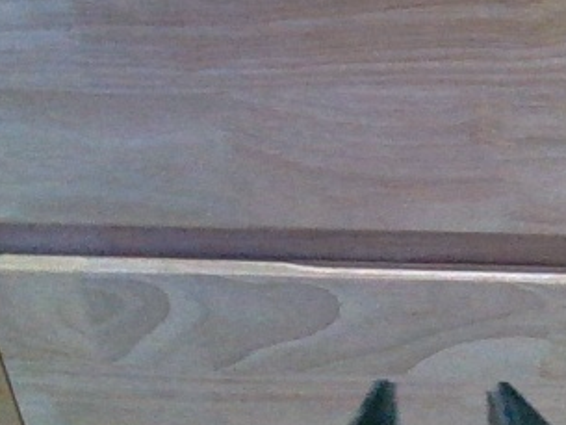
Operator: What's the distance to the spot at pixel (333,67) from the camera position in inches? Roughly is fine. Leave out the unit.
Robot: 14
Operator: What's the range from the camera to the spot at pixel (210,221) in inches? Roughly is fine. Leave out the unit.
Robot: 16
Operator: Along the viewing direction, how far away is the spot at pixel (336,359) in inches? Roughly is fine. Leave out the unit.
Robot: 17
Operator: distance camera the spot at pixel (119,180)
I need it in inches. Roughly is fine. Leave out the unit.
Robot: 16
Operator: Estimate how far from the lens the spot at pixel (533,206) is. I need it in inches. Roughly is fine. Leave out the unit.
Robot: 14
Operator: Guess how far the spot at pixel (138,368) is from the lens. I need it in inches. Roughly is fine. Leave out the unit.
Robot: 18
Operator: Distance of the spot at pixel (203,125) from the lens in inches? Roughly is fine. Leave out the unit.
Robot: 15
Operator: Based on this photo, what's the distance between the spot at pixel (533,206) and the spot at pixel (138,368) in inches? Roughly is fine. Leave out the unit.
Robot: 10
